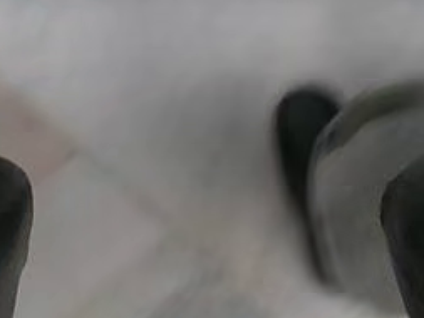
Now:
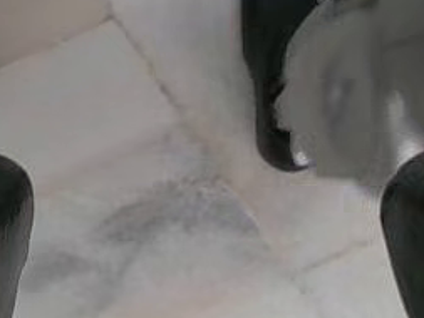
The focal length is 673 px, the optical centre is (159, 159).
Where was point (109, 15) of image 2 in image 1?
[74, 150]
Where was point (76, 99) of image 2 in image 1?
[62, 238]
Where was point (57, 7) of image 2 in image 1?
[21, 155]
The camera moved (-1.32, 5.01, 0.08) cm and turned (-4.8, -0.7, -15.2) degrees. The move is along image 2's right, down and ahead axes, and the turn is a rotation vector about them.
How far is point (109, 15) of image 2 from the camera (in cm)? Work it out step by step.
Same point in image 1: (74, 150)
Lens distortion: small
With the camera's turn undone = (74, 150) rotated by (4.8, 0.7, 15.2) degrees = (95, 73)
Disparity in y = 73 - 15 = 58 px
Pixels from centre = 73 - 159 = -86 px
Depth = (focal length * move down - pixels from centre * move ahead) / disparity = (673 * 5.01 - (-86) * 0.08) / 58 = (3371.73 - (-6.88)) / 58 = 3378.61 / 58 = 58.3 cm
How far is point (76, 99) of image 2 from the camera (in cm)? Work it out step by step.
Same point in image 1: (62, 238)
Lens distortion: small
With the camera's turn undone = (62, 238) rotated by (4.8, 0.7, 15.2) degrees = (61, 155)
Disparity in y = 155 - 99 = 56 px
Pixels from centre = 155 - 159 = -4 px
Depth = (focal length * move down - pixels from centre * move ahead) / disparity = (673 * 5.01 - (-4) * 0.08) / 56 = (3371.73 - (-0.32)) / 56 = 3372.05 / 56 = 60.2 cm
